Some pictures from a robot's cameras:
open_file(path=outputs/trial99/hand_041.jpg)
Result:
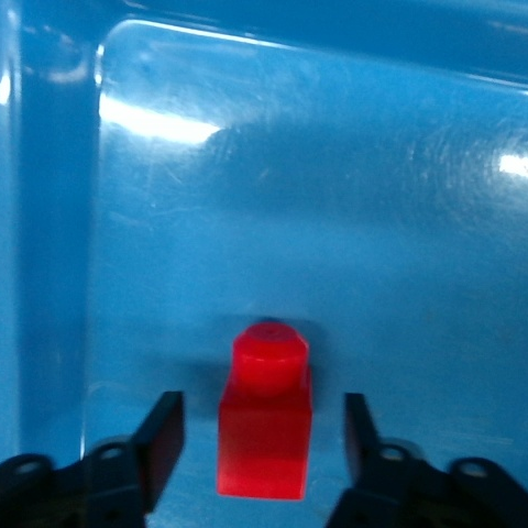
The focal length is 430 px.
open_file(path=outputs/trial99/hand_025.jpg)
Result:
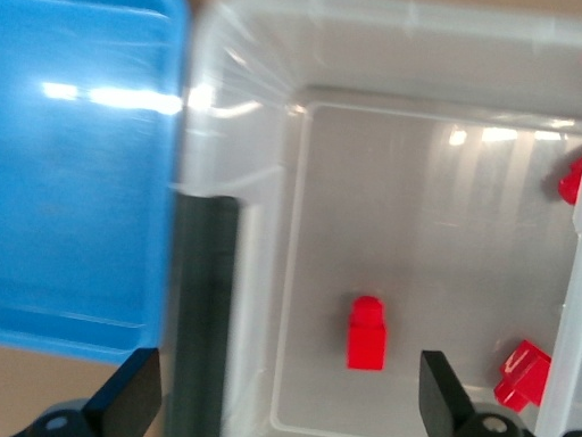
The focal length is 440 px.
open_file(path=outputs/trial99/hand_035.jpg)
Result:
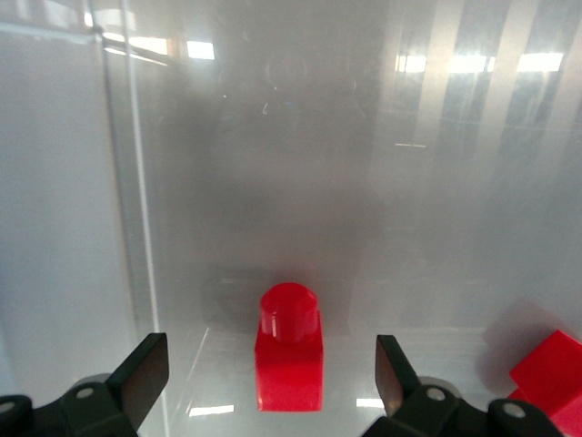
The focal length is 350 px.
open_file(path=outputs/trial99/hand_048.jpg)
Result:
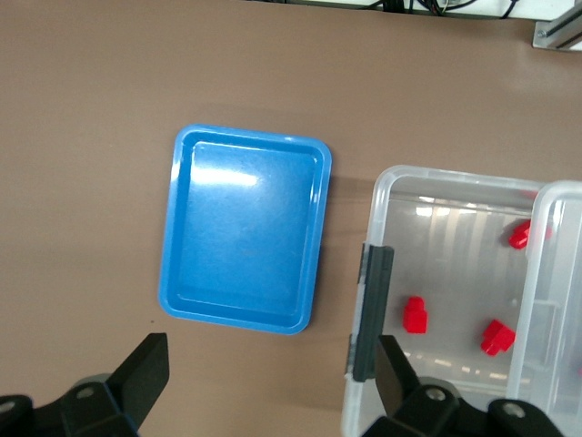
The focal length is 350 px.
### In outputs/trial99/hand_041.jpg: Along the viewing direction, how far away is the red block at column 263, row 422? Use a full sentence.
The range from the camera to the red block at column 263, row 422 is 13.9 centimeters.

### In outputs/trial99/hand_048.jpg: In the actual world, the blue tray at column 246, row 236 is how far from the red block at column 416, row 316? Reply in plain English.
Straight-line distance, the blue tray at column 246, row 236 to the red block at column 416, row 316: 31.6 centimeters.

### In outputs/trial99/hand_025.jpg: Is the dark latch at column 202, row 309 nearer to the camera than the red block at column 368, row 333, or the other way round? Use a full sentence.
Between the red block at column 368, row 333 and the dark latch at column 202, row 309, the one that comes first in depth is the dark latch.

